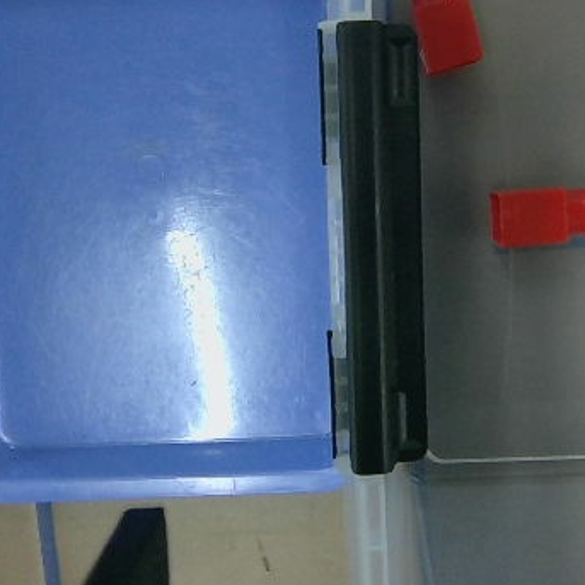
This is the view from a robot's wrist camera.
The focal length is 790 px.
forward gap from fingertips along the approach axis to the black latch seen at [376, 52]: 15.4 cm
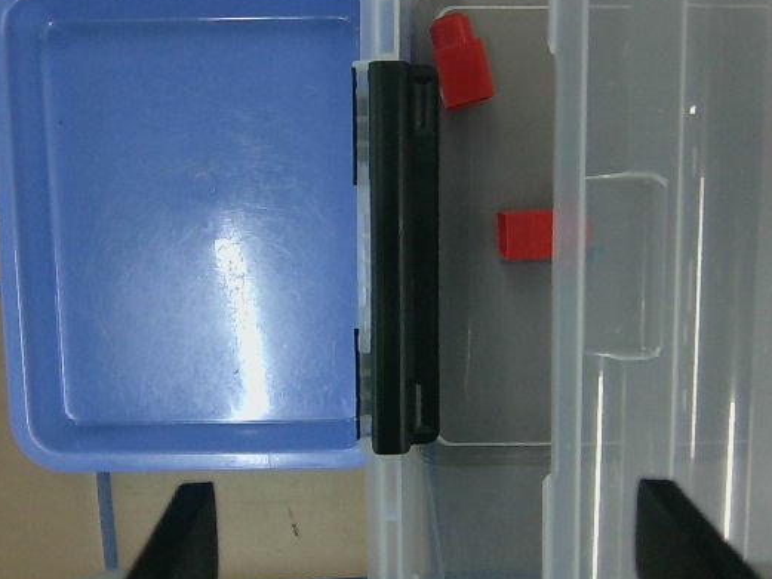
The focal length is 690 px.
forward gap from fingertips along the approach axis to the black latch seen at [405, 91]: 15.4 cm
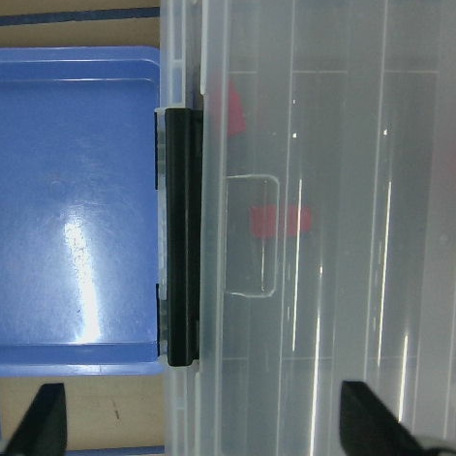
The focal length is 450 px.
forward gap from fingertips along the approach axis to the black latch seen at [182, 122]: 15.2 cm
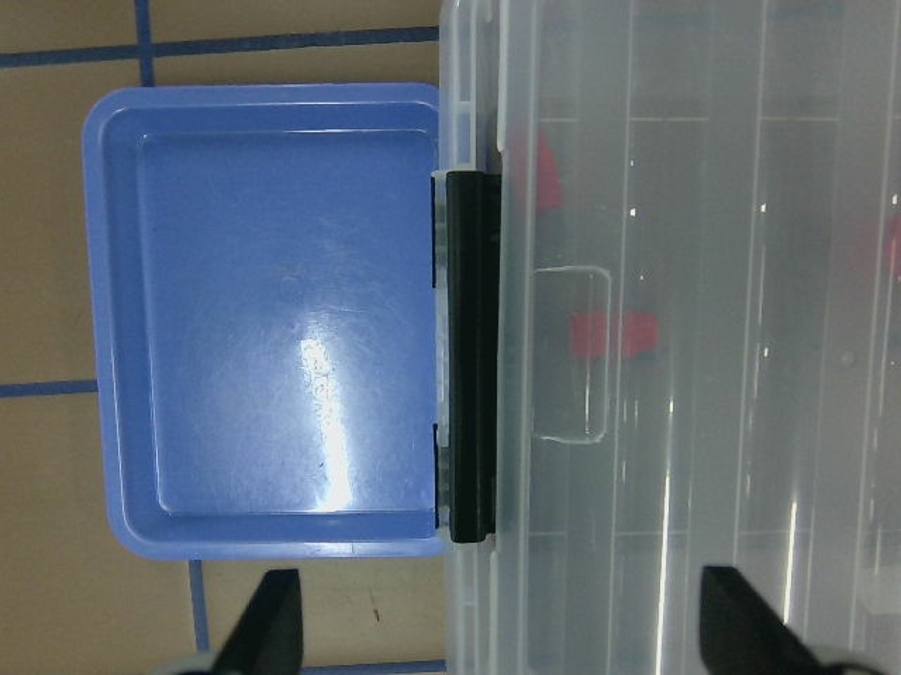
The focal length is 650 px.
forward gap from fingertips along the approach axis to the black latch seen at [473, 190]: 15.5 cm
